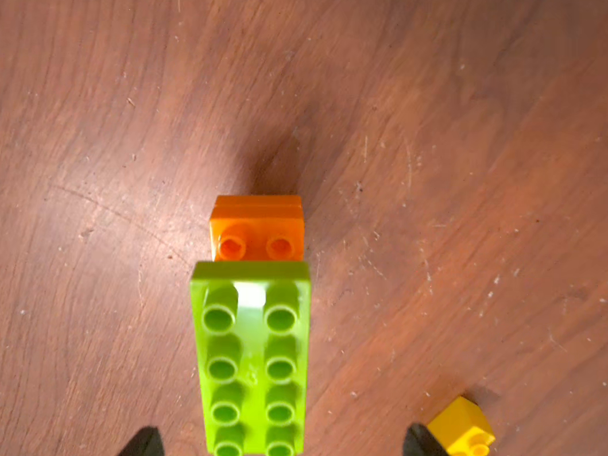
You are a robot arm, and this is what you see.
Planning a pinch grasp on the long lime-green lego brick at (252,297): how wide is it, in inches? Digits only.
1.2
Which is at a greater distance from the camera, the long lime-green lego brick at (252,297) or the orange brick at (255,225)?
orange brick
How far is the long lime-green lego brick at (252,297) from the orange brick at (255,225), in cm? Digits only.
3.3
